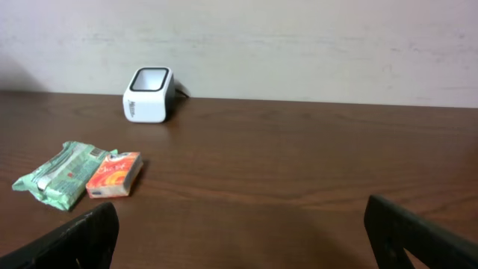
1. How big is the gap between the gripper tips and the small green packet? A rough figure will do.
32 cm
